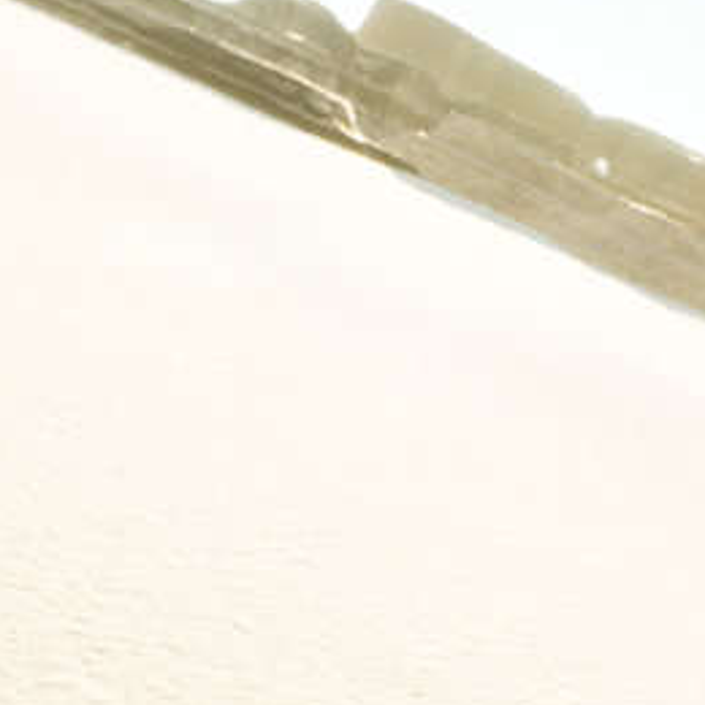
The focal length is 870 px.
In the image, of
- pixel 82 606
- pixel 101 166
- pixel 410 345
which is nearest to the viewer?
pixel 82 606

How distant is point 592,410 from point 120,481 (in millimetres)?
16991

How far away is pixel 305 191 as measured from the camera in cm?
4977

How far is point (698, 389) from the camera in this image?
38247 millimetres

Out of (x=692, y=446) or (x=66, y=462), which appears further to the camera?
(x=692, y=446)

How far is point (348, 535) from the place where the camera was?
467 inches

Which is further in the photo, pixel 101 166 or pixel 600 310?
pixel 600 310

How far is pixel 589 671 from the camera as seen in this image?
10397 millimetres

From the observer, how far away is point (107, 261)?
2074cm

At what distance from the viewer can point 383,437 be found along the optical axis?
16.2 meters

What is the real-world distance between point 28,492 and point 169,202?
21.3 metres

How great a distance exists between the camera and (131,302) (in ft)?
60.8

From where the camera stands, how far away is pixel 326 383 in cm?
1806

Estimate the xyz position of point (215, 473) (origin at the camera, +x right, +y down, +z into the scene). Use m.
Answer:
(-1.76, 1.69, 12.37)

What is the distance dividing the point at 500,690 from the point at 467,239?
5512 centimetres

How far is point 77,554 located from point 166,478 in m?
2.36

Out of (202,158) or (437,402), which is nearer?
(437,402)

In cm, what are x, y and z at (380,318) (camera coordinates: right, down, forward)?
(100, -91, 2602)

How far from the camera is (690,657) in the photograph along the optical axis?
11.7 meters

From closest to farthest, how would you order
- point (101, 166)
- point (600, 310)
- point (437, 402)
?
point (437, 402) < point (101, 166) < point (600, 310)

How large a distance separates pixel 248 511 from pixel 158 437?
78.3 inches

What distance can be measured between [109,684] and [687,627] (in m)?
8.89

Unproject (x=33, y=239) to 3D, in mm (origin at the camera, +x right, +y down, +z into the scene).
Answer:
(-6332, -2202, 20222)
